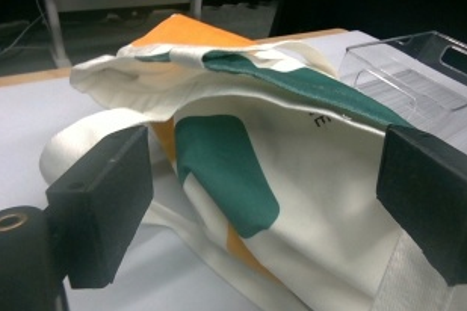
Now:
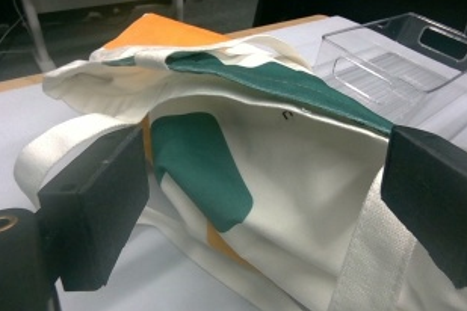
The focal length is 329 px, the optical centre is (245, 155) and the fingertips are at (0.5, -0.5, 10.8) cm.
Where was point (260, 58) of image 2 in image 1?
[293, 63]
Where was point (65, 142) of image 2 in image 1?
[94, 135]
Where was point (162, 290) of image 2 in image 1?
[175, 294]
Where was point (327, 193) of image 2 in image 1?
[358, 204]
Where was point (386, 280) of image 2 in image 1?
[430, 298]
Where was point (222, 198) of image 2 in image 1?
[248, 203]
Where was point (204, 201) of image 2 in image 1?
[229, 205]
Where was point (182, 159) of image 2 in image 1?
[207, 160]
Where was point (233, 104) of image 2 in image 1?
[264, 108]
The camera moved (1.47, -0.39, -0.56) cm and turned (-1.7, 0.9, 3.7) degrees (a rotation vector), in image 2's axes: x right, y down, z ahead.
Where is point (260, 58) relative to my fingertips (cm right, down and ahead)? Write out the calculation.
Match in image 1: (293, 63)
Lens distortion: small
Without the rotation = (293, 63) rotated by (1.7, -0.9, -3.7) degrees = (282, 50)
Shift in x = 282 − 260 = 22 px
Pixels from centre = 282 − 245 = 37 px
Depth = (focal length × move right − pixels from centre × move ahead) ÷ shift = (329 × 1.47 − 37 × (-0.56)) ÷ 22 = (483.63 − (-20.72)) ÷ 22 = 504.35 ÷ 22 = 22.9 cm
Right of the camera = (x − centre x) × depth ÷ focal length = (260 − 245) × 22.9 ÷ 329 = 1.0 cm
Down from the camera = (y − centre y) × depth ÷ focal length = (58 − 155) × 22.9 ÷ 329 = -6.8 cm
Offset = (right, down, depth) − fingertips = (1.0, -6.8, 22.9) − (0.5, -0.5, 10.8) = (0.5, -6.3, 12.1) cm
Between the fingers? no
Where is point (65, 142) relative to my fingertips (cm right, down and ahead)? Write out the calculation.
Match in image 1: (94, 135)
Lens distortion: small
Without the rotation = (94, 135) rotated by (1.7, -0.9, -3.7) degrees = (86, 135)
Shift in x = 86 − 65 = 21 px
Pixels from centre = 86 − 245 = -159 px
Depth = (focal length × move right − pixels from centre × move ahead) ÷ shift = (329 × 1.47 − (-159) × (-0.56)) ÷ 21 = (483.63 − 89.04) ÷ 21 = 394.59 ÷ 21 = 18.8 cm
Right of the camera = (x − centre x) × depth ÷ focal length = (65 − 245) × 18.8 ÷ 329 = -10.3 cm
Down from the camera = (y − centre y) × depth ÷ focal length = (142 − 155) × 18.8 ÷ 329 = -0.7 cm
Offset = (right, down, depth) − fingertips = (-10.3, -0.7, 18.8) − (0.5, -0.5, 10.8) = (-10.8, -0.2, 8.0) cm
Between the fingers? no
